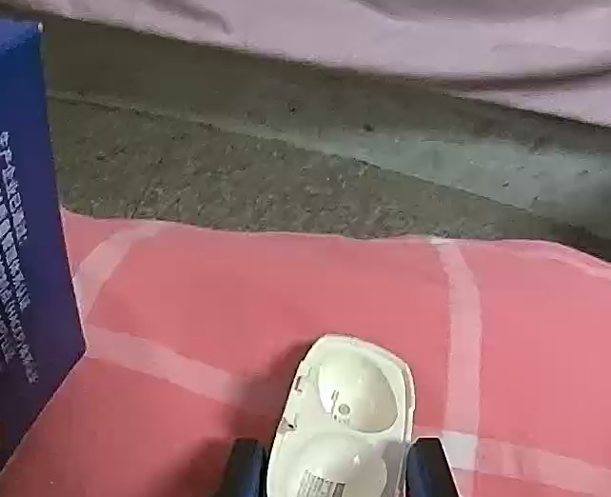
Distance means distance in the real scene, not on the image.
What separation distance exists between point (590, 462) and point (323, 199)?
0.851 metres

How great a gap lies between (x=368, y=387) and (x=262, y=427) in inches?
1.03

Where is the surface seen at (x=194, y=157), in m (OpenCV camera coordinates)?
(-0.189, -0.157, 0.984)

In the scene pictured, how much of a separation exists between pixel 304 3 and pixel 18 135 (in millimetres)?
786

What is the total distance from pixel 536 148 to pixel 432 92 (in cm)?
21.9

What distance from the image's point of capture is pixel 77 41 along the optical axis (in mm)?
932

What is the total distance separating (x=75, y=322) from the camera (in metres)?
0.112

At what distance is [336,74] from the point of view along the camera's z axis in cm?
95.5

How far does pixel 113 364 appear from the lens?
0.129 meters

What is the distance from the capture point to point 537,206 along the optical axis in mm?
1074

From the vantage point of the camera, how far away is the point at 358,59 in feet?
2.719

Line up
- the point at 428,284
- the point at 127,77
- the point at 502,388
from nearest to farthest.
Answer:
the point at 502,388 → the point at 428,284 → the point at 127,77

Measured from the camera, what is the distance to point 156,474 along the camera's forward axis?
111 mm

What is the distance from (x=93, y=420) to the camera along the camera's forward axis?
116 millimetres

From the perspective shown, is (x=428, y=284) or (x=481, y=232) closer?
(x=428, y=284)

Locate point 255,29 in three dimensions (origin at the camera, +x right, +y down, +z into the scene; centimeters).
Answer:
(-7.4, -31.9, 81.1)

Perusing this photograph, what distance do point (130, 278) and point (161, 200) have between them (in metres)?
0.774

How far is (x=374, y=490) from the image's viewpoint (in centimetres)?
11.1

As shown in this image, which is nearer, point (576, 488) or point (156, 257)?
point (576, 488)

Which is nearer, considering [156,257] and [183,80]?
[156,257]

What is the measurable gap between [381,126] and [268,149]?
0.666 feet

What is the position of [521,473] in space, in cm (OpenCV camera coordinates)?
(5.5, 5.7, 13.4)

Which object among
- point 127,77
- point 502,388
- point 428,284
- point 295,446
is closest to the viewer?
point 295,446
